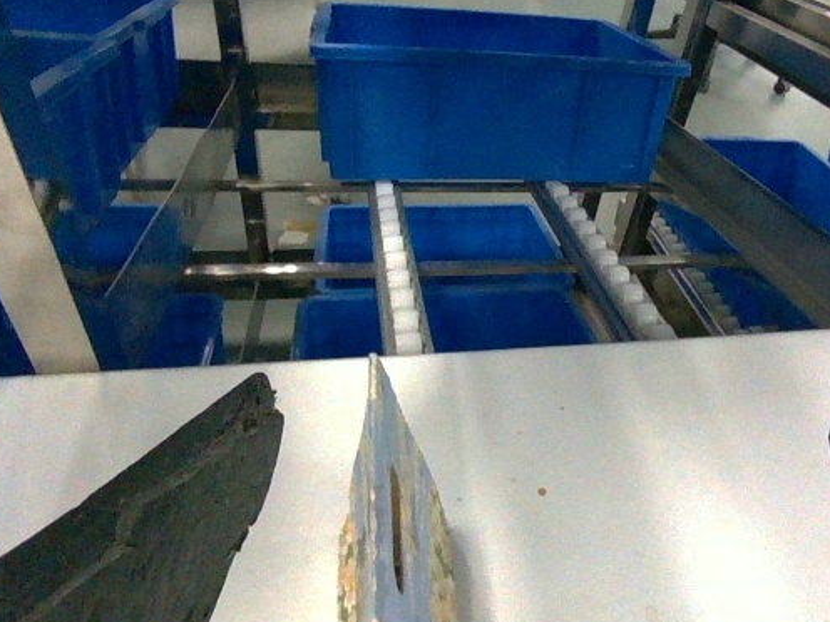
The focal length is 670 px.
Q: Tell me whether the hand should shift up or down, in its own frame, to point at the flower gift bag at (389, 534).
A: Down.
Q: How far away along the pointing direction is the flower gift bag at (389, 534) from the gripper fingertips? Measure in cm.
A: 6.9 centimetres.
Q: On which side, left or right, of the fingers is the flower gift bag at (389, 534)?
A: Left.
